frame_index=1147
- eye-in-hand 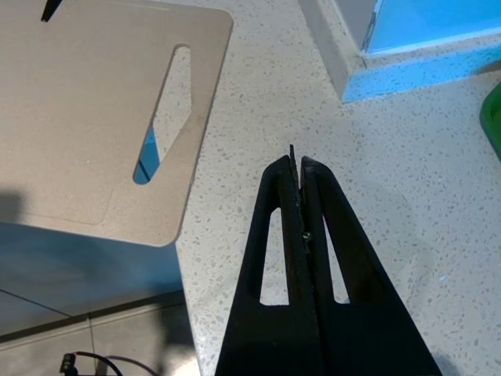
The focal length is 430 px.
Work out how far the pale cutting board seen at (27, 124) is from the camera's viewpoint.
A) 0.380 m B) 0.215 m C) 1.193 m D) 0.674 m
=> A)
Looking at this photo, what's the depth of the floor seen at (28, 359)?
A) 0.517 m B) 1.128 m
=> B)
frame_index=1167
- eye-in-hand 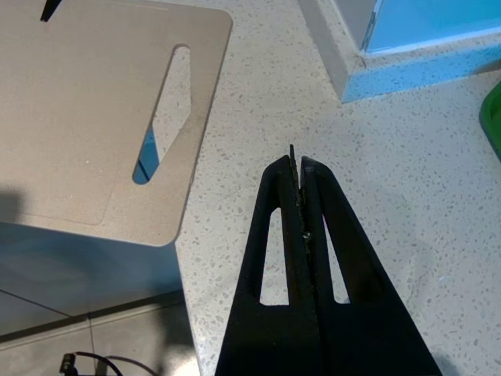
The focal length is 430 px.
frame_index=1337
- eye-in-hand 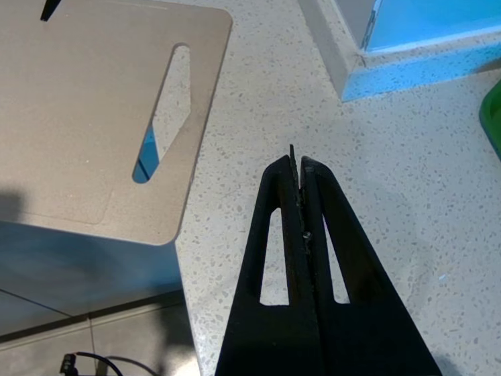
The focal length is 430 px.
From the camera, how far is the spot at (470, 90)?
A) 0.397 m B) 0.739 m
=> A)
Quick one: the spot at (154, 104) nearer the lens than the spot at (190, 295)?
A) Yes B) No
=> B)
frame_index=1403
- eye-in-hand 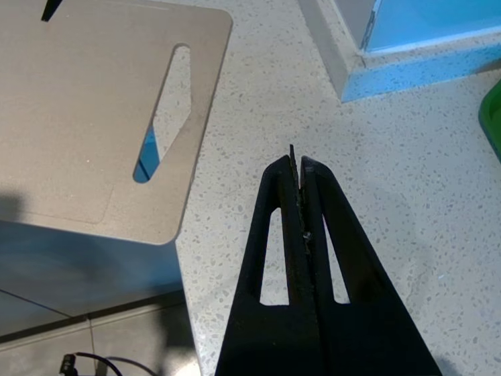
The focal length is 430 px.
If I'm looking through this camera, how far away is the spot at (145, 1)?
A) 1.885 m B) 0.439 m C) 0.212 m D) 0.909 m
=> B)
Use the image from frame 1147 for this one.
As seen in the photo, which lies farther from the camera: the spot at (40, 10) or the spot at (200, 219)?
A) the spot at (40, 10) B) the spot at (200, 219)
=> A)
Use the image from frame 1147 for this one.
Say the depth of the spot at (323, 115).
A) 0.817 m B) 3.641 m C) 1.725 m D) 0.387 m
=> D)
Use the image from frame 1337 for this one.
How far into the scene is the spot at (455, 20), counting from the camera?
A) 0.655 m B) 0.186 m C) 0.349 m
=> C)
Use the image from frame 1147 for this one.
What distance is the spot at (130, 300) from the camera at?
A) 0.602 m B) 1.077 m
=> B)
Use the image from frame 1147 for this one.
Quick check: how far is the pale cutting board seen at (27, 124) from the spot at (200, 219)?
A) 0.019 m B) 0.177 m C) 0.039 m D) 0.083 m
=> B)
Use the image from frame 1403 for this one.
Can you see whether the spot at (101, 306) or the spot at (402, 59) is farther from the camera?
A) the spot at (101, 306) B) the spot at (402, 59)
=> A)
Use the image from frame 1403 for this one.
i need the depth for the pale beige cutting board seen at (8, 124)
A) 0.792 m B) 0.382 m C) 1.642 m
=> B)
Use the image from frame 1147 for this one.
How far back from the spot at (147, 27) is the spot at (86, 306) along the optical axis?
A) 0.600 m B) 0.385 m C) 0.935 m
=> A)
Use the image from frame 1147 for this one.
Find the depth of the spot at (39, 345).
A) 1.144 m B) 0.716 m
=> A)
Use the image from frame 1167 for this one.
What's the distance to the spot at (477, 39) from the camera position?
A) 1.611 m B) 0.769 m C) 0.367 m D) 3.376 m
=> C)
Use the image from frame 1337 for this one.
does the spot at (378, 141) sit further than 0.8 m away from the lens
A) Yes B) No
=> B)
